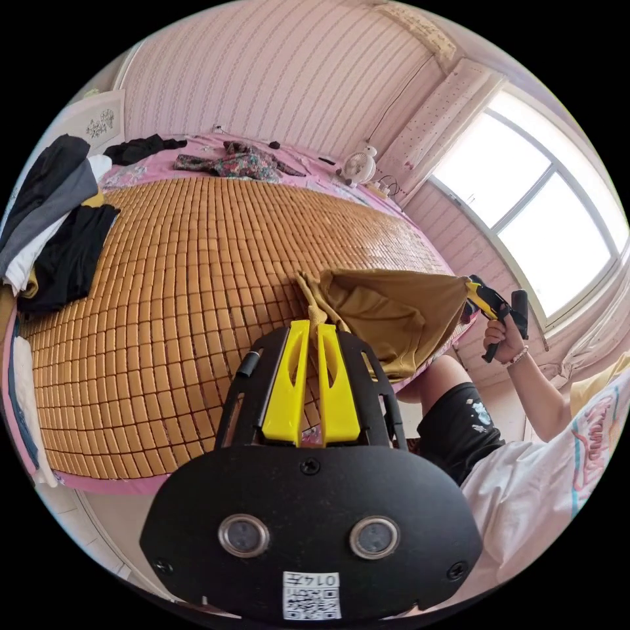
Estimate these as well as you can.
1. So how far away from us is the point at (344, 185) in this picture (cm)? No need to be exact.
Depth: 103 cm.
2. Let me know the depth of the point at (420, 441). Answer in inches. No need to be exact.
About 17 in from the camera.
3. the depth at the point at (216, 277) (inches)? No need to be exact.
It's about 13 in away.
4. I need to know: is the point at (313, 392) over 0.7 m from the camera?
No.
